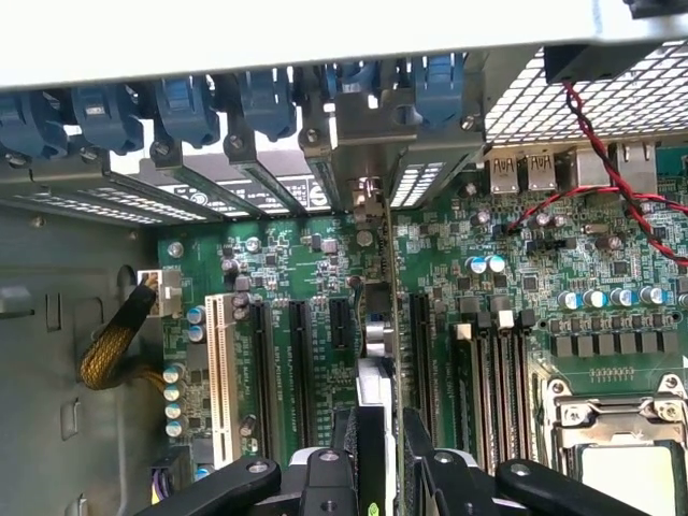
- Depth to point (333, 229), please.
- 22.2 centimetres
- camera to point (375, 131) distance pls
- 10.8 centimetres
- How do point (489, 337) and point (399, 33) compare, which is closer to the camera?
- point (399, 33)
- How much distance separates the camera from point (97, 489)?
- 17.7 centimetres
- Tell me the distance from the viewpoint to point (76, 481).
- 16.5 centimetres
